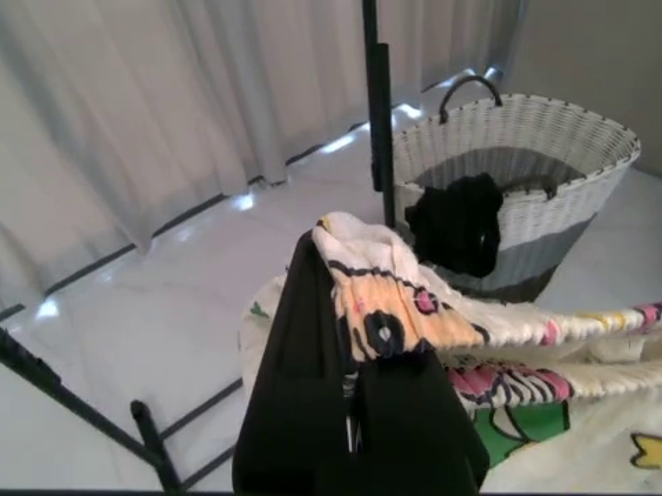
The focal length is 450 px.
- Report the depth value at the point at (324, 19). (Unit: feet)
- roughly 4.7 feet
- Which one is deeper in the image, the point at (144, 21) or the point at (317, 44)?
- the point at (317, 44)
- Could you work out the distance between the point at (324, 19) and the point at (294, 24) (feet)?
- roughly 0.4 feet
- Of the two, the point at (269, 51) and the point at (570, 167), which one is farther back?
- the point at (269, 51)
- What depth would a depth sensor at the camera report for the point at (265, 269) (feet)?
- roughly 4.7 feet
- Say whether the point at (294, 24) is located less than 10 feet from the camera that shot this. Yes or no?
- yes
